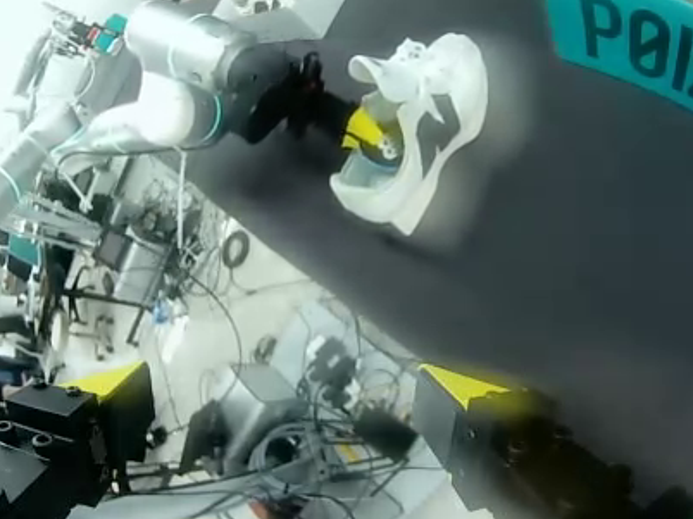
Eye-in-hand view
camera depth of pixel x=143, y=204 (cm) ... 242
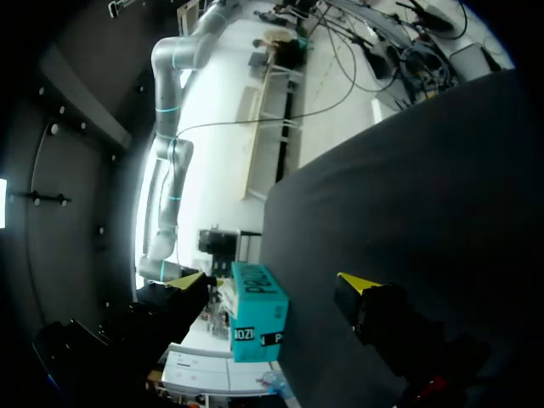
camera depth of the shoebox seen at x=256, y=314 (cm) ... 47
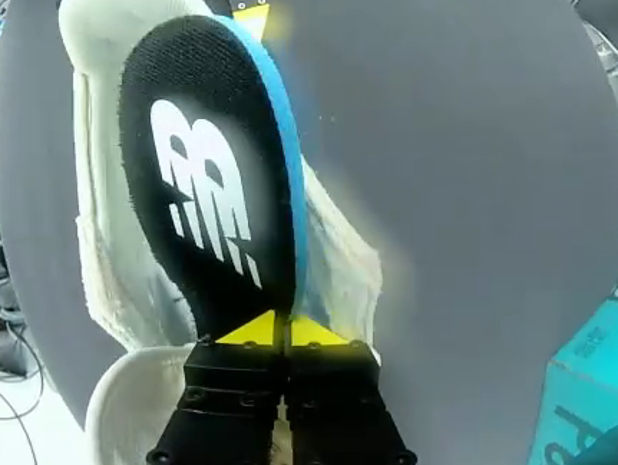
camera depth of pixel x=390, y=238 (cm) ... 18
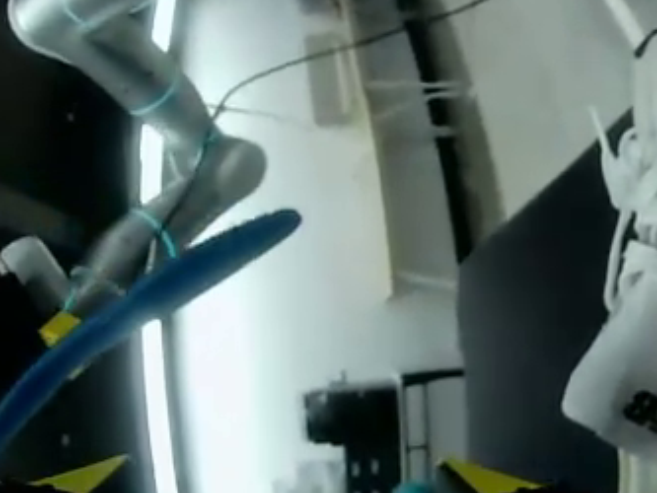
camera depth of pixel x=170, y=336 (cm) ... 318
